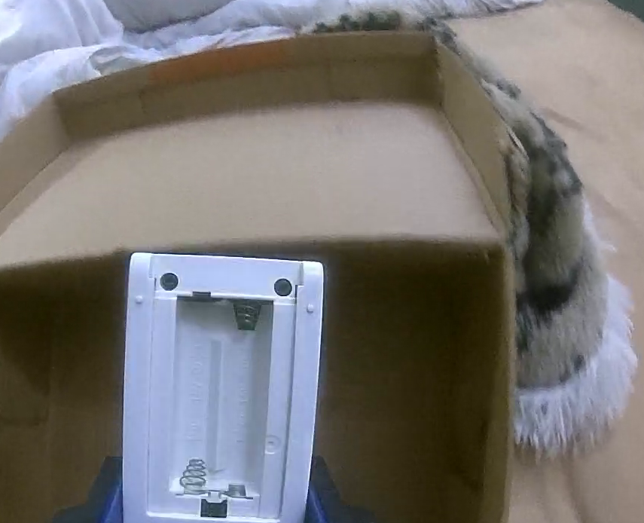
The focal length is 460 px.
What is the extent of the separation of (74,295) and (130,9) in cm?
71.2

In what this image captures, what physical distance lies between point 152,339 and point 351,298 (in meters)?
0.181

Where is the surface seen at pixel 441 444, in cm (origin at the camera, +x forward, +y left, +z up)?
(24.2, -7.1, -9.9)

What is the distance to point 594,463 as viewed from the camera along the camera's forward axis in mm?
247

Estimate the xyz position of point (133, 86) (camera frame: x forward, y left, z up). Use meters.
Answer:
(0.312, 0.132, 0.138)

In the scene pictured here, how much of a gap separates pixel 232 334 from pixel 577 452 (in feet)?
0.858

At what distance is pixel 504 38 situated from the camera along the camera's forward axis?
0.763 metres

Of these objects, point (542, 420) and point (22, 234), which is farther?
point (542, 420)

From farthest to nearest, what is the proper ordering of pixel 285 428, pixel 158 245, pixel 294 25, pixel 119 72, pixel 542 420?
pixel 294 25 → pixel 119 72 → pixel 542 420 → pixel 158 245 → pixel 285 428

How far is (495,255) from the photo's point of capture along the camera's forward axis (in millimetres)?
176

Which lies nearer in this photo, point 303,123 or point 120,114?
point 303,123

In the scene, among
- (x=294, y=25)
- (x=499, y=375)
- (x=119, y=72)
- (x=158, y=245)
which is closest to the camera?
(x=499, y=375)

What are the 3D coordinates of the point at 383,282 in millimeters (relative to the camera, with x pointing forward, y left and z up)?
(222, -30, -9)

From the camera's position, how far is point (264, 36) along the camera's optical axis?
0.761m

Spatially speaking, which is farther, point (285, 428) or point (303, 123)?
point (303, 123)

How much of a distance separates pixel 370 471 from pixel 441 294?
0.105 m

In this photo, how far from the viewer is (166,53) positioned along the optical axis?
0.737m

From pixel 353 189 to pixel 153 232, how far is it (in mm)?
91

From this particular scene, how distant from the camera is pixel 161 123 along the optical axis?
320 millimetres

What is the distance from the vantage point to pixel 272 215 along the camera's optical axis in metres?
0.196

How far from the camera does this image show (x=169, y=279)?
0.341ft

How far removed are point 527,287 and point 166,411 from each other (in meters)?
0.279

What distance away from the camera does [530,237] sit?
1.002ft
